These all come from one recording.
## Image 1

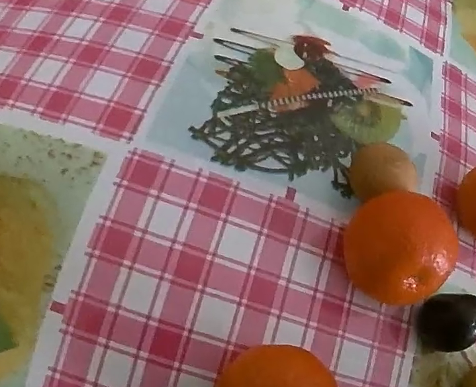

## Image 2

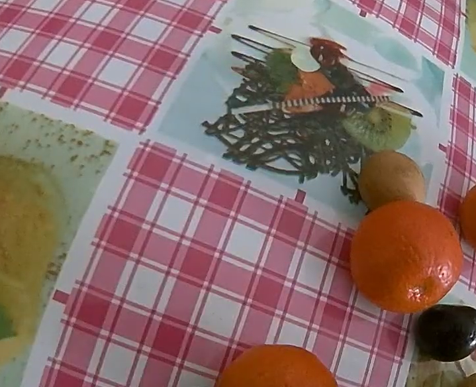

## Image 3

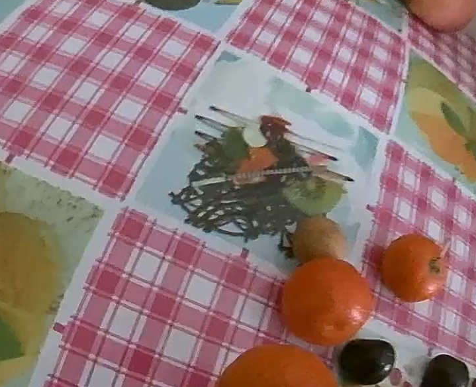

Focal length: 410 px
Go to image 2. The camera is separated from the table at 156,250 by 13.0 centimetres.
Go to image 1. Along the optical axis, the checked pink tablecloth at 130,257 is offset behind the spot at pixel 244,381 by 3.1 centimetres.
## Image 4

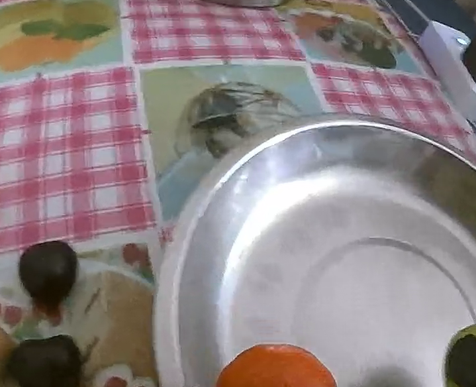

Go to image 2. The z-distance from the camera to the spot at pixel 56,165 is 13.2 centimetres.
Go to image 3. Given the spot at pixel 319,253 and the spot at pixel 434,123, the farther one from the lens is the spot at pixel 434,123.
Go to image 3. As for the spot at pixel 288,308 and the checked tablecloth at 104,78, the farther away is the checked tablecloth at 104,78.
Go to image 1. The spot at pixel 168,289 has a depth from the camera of 12.8 centimetres.
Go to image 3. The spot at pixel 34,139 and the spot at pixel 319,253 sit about 14.7 centimetres from each other.
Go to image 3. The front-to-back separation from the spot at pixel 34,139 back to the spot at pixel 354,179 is 5.1 centimetres.
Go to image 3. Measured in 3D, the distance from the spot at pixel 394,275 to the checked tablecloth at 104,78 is 18.4 centimetres.
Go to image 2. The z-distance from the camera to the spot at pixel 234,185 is 14.5 centimetres.
